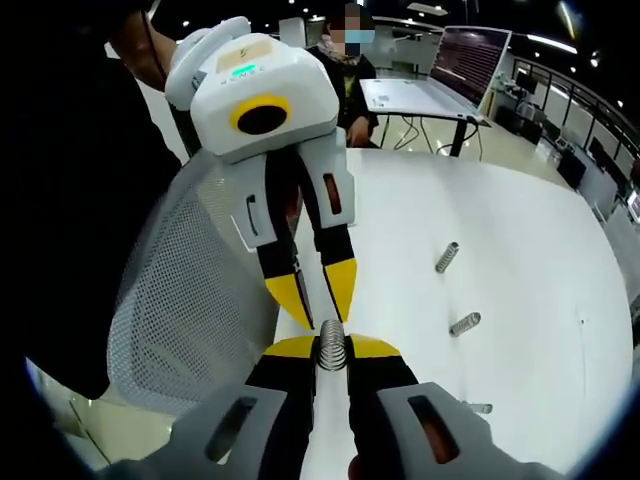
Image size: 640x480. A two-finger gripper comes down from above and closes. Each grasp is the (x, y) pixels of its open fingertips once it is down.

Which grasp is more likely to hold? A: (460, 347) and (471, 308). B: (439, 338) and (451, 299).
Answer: A

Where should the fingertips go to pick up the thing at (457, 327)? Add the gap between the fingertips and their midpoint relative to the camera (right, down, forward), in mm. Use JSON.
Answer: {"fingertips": [[456, 312], [470, 338]], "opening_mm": 38, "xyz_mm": [157, 94, 196]}

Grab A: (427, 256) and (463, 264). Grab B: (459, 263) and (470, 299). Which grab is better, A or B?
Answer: A

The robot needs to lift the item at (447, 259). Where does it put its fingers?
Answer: [[435, 251], [456, 267]]

